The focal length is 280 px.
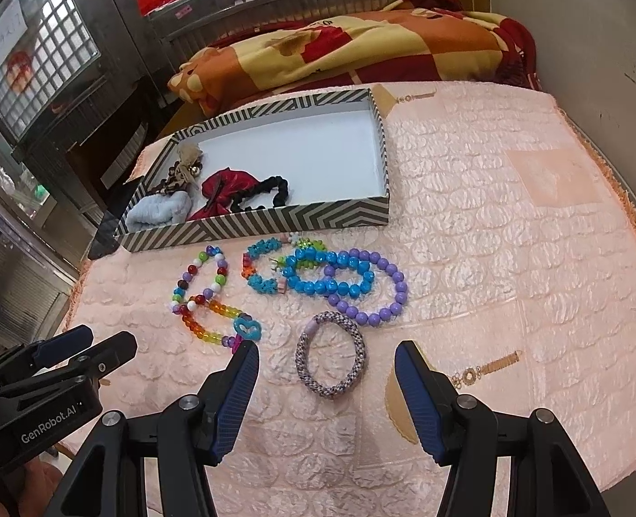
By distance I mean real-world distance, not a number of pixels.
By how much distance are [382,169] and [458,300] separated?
150 mm

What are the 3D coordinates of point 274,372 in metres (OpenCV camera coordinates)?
(-0.033, 0.084, 0.195)

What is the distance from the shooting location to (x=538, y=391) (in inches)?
5.55

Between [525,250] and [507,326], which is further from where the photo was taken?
[525,250]

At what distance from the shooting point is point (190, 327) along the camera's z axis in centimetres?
22.8

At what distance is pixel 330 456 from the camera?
0.155 meters

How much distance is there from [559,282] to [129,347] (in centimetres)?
33.5

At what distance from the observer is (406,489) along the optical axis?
5.17 inches

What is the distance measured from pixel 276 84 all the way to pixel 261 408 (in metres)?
0.451

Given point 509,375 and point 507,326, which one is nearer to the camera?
point 509,375

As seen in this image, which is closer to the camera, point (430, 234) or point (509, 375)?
point (509, 375)

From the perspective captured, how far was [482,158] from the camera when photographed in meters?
0.276

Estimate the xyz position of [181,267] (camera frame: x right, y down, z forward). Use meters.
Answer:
(-0.144, 0.008, 0.274)

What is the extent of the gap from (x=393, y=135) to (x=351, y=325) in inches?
9.77

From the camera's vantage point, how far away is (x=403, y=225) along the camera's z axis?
0.245 m

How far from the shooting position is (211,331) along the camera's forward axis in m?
0.225

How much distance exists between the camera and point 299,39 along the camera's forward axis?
357 mm
